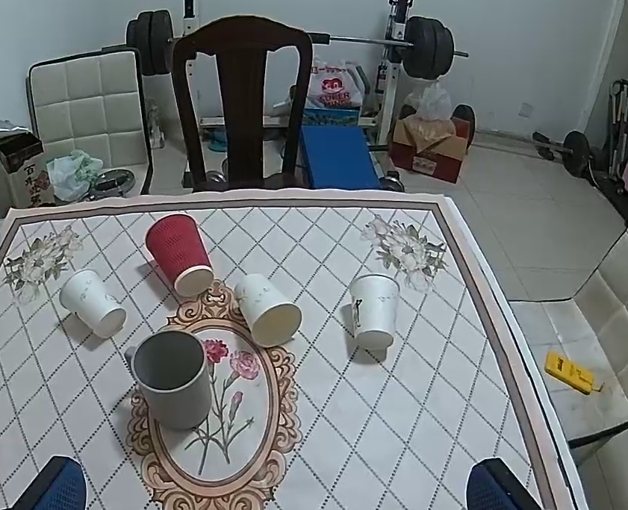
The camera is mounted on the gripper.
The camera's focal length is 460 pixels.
Determine whether the spot at (190,236) is positioned farther from the camera than the table @ (354,496). Format: JSON

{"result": true}

Between the spot at (215,98) and the spot at (279,389), which is nearer the lens? Format: JSON

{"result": "spot at (279,389)"}

the depth at the spot at (564,164) in centimeters? Format: JSON

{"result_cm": 283.9}

How far away does the spot at (249,446) sit from the point where this was shot in centimeters? Format: JSON

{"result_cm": 50.7}

Along the viewing direction, how far away is the spot at (623,81) in centimeters? Format: JSON

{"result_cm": 241.1}

does the camera sit more than 100 cm from the spot at (387,428)
Format: JSON

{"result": false}

